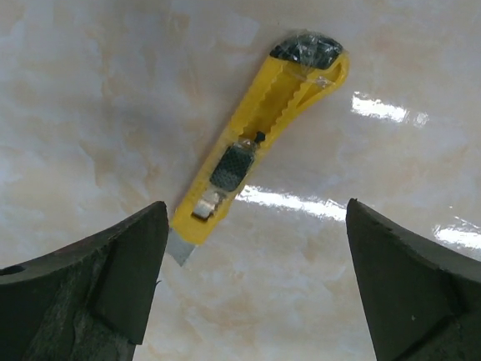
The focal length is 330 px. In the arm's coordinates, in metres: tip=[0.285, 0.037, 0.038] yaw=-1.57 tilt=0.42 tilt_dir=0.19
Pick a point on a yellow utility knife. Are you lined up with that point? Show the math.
Yellow utility knife: at (306, 67)
Going straight down, the gripper lands at: (263, 178)
Gap right in the picture ≈ 0.018 m
Gap up in the picture ≈ 0.061 m
Picture right, in the arm's axes = (cos(yaw), sin(yaw)) = (cos(-1.57), sin(-1.57)) = (0.001, -1.000)
Picture up, in the arm's axes = (-sin(yaw), cos(yaw)) = (1.000, 0.001)
Move = gap right * picture right + gap up * picture up = 0.018 * (0.001, -1.000) + 0.061 * (1.000, 0.001) = (0.061, -0.018) m
Target = tip + move = (0.285, 0.037) + (0.061, -0.018) = (0.346, 0.019) m
Distance to move = sqrt(0.061^2 + (-0.018)^2) = 0.064 m
Lined up (within 0.02 m)? 0.064 >= 0.02, so no
